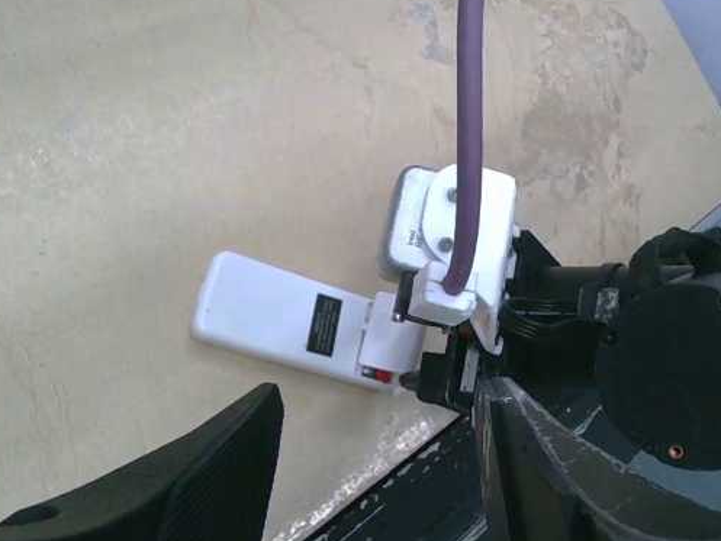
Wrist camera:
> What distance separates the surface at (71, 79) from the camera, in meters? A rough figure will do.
Around 0.38 m
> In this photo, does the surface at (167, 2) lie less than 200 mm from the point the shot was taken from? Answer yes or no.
No
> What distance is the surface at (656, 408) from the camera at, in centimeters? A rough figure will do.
Around 18 cm
